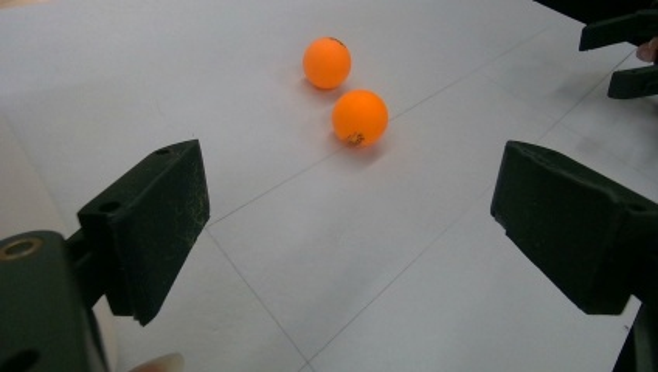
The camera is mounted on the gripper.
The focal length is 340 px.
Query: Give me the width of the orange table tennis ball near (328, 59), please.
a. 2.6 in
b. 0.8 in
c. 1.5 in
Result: c.
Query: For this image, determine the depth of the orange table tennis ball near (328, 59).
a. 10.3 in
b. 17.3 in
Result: a.
